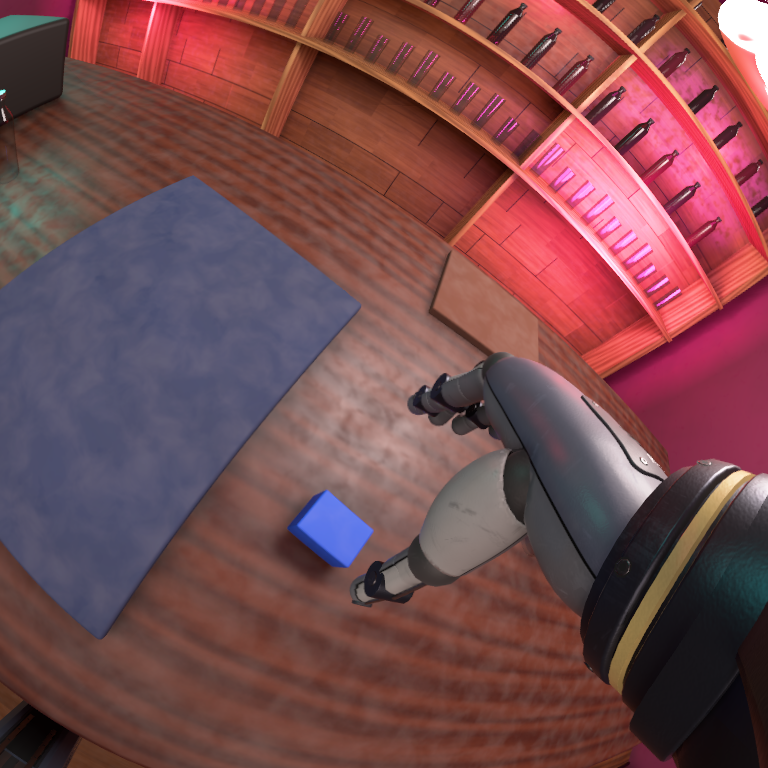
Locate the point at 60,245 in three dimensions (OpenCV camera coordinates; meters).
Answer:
(-0.495, -0.212, 0.352)

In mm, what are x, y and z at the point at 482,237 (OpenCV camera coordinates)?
(668, -993, 2204)

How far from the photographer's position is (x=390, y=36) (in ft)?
4.317

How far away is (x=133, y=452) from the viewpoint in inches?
12.82

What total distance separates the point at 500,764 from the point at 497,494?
71.1cm

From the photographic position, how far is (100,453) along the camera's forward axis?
303 mm

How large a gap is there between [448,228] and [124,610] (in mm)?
2477

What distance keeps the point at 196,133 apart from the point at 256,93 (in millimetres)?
1800

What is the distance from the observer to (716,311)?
173.5 cm

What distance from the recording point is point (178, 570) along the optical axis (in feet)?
1.043

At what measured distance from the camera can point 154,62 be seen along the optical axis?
4.719 feet

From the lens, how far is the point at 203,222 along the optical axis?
506mm

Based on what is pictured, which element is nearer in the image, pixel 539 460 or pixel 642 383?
pixel 539 460

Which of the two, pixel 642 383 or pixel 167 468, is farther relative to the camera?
pixel 642 383

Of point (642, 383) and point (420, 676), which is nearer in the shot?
point (420, 676)

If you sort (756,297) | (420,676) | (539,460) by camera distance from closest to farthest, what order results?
(539,460), (420,676), (756,297)

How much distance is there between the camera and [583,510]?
0.066m

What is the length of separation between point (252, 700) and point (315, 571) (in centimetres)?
19.4

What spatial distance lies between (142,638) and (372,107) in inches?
96.61

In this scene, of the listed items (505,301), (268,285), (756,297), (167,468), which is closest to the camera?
(167,468)

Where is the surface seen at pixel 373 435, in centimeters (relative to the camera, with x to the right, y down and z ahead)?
(-1.6, 7.7, 53.0)

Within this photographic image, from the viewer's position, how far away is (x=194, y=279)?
45.6cm

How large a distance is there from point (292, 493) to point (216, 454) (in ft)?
0.364
